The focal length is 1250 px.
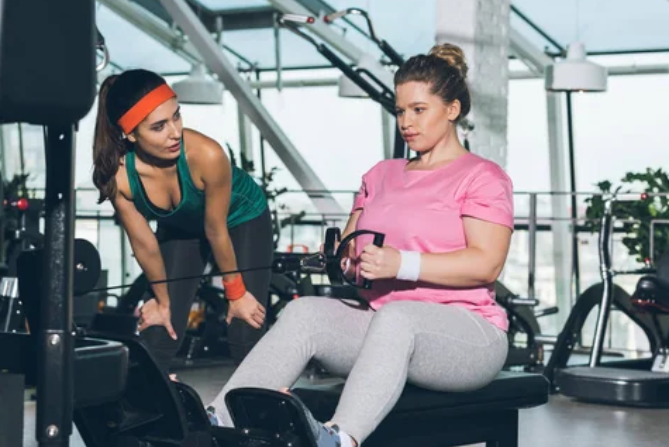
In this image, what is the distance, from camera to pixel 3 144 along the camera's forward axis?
13.5 meters

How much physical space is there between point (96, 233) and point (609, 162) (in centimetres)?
469

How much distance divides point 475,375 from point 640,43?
867cm

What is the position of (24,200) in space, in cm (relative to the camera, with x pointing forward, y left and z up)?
(518, 128, 9)

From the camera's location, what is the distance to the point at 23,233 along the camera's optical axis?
201 inches

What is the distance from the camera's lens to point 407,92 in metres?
2.64

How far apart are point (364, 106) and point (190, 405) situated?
10169mm

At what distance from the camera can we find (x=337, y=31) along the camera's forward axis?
11229 millimetres

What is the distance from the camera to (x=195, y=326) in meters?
7.59

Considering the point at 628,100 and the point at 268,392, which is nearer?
the point at 268,392

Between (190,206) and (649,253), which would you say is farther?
(649,253)

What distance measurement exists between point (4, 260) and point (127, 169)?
4313 mm

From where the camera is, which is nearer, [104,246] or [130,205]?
[130,205]

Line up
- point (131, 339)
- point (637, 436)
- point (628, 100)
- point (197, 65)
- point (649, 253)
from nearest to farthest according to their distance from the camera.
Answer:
point (131, 339)
point (637, 436)
point (649, 253)
point (197, 65)
point (628, 100)

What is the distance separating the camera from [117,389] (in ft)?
5.35

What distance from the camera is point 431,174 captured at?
2679mm

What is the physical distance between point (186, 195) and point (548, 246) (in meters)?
8.69

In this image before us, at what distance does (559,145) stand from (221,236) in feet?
29.5

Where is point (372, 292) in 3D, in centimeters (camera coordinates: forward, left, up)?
(267, -8, -15)

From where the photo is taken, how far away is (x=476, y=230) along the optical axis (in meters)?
2.55

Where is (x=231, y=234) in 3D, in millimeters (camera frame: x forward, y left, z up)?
(3240, 266, -29)

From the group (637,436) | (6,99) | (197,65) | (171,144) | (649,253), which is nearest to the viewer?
(6,99)

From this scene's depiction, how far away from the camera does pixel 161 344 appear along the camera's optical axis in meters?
3.13
